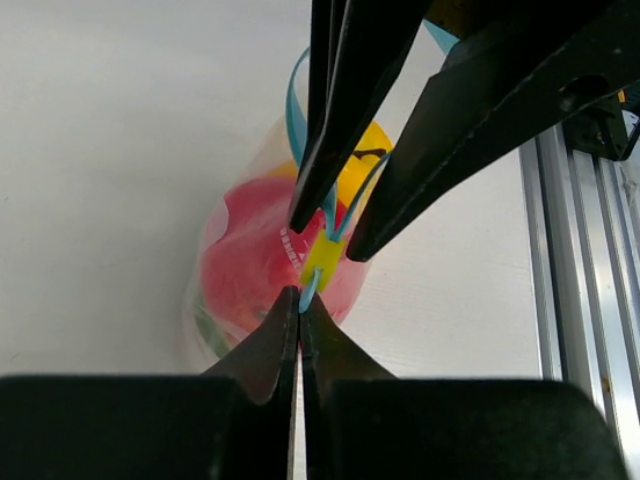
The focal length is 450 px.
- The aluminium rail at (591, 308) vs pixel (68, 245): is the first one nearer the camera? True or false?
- false
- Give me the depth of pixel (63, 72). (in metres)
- 0.331 metres
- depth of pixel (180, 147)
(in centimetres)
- 33.3 centimetres
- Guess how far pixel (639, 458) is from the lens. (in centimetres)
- 33.1 centimetres
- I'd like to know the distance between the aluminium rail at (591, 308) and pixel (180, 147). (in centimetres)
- 35.4 centimetres
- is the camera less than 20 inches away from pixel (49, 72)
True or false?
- true
